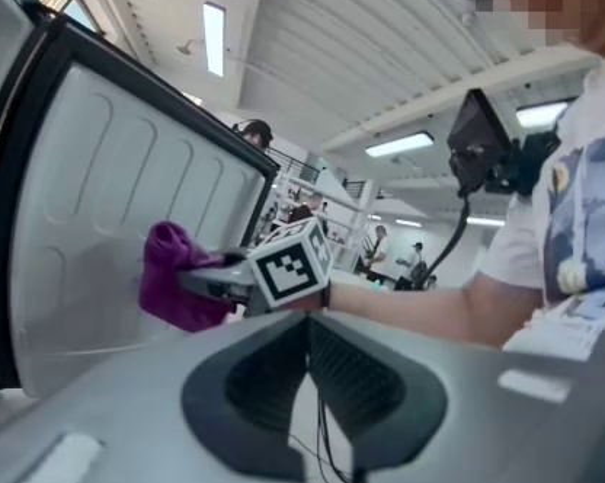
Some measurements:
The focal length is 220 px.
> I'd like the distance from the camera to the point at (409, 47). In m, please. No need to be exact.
It's roughly 1.27 m from the lens.
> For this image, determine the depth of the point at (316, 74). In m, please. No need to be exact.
2.09 m, roughly.
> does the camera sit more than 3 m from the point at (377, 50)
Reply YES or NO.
NO
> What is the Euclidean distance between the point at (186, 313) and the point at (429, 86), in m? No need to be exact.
Roughly 2.52 m.
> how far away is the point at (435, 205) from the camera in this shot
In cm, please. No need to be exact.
I'd say 417 cm.
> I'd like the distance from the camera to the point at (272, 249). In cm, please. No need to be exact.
That's 22 cm.
